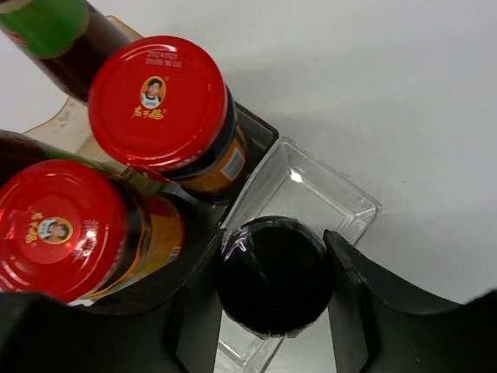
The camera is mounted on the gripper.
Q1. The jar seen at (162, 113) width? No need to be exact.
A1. 61 millimetres

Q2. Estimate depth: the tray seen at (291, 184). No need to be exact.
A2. 281 millimetres

